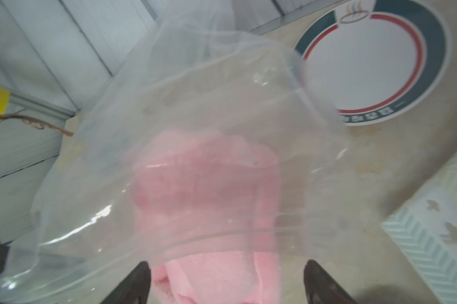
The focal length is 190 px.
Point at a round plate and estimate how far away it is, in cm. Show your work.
Position in the image: (374, 49)
Endpoints: (343, 3), (411, 107)
Span in pixels = √((411 − 343)² + (107 − 3)²) = 124 px
True span ≈ 16.8 cm
Depth = focal length × true span ÷ span in pixels = 190 × 16.8 ÷ 124 = 25.7 cm
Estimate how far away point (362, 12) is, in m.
0.266
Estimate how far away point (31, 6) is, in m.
0.346
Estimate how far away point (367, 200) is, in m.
0.232
